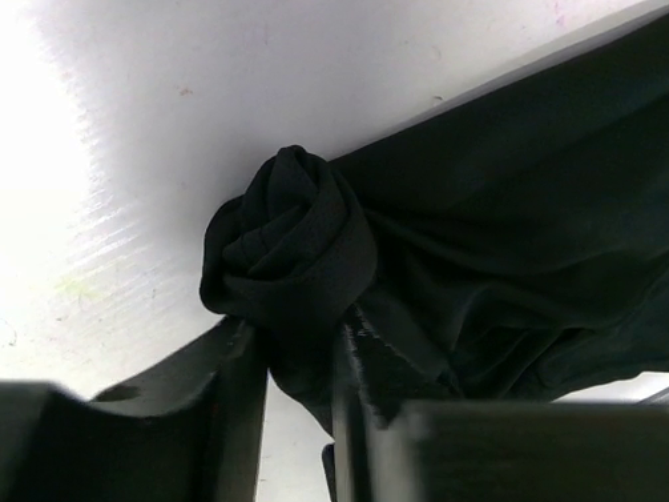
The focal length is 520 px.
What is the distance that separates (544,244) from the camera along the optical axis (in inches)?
7.05

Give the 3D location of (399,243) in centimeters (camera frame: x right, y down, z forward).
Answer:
(2.0, -0.2, 15.9)

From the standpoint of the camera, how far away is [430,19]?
0.395 ft

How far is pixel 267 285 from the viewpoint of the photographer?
0.399 ft

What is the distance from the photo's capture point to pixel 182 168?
126 mm

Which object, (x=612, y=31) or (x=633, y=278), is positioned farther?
(x=633, y=278)

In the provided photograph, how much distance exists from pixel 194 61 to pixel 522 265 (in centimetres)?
12.6

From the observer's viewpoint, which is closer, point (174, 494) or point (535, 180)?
point (174, 494)

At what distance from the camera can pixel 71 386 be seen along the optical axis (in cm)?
16.7

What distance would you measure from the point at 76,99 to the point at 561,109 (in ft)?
0.410

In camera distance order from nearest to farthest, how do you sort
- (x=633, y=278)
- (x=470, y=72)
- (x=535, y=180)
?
(x=470, y=72) < (x=535, y=180) < (x=633, y=278)

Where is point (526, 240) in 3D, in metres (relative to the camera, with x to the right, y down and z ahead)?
(0.064, -0.004, 0.176)

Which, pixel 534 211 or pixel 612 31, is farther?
pixel 534 211

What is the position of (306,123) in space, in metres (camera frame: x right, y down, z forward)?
(-0.007, -0.032, 0.128)

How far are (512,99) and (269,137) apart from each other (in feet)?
0.220

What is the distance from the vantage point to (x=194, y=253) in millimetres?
146

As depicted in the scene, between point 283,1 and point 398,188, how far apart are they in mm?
60

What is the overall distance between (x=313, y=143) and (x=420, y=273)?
2.33 inches

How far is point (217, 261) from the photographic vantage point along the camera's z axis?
13.0cm

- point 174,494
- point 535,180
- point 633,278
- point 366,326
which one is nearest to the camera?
point 174,494

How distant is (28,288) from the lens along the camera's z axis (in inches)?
5.29

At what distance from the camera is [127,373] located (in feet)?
0.274

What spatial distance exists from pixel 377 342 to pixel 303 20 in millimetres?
70
